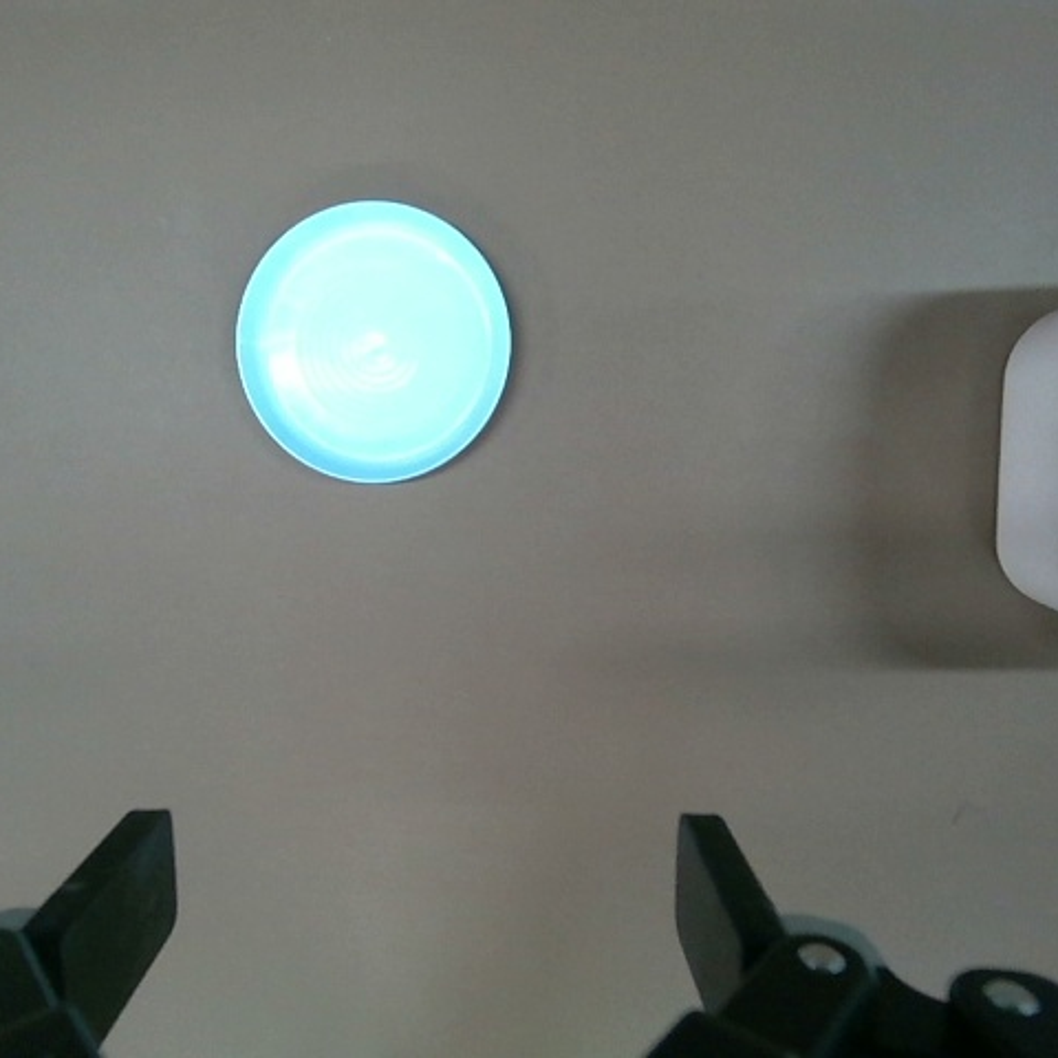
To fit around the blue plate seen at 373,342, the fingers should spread 19 cm.
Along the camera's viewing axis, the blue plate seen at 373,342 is 58 cm out.
